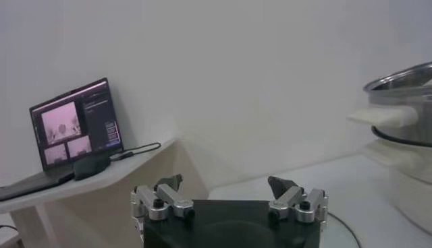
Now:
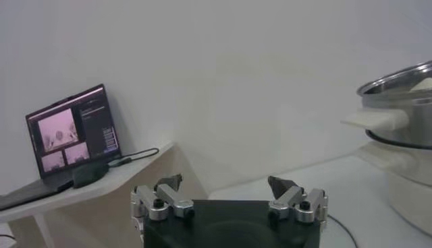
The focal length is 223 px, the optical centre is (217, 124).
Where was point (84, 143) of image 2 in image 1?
[87, 137]
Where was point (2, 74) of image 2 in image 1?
[6, 66]
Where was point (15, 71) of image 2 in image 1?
[20, 63]
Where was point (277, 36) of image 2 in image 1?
[282, 31]
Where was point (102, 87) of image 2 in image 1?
[106, 81]
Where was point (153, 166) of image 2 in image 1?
[155, 161]
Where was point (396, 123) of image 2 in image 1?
[404, 120]
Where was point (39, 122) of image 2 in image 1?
[42, 115]
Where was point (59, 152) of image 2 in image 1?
[62, 145]
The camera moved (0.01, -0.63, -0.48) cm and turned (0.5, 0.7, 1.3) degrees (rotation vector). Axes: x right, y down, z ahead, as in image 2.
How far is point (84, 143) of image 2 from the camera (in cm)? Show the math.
Same point in image 1: (87, 137)
Lens distortion: small
Corrected for the turn = (87, 137) rotated by (-0.5, -0.7, -1.3) degrees = (84, 142)
Shift in y = 142 - 143 = -1 px, too small to triangulate
Estimated depth ≈ 75.7 cm
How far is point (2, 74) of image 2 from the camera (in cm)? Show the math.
Same point in image 1: (6, 66)
Lens distortion: small
Corrected for the turn = (6, 66) rotated by (-0.5, -0.7, -1.3) degrees = (0, 72)
Shift in x = 0 - 2 = -2 px, too small to triangulate
Estimated depth ≈ 81.6 cm
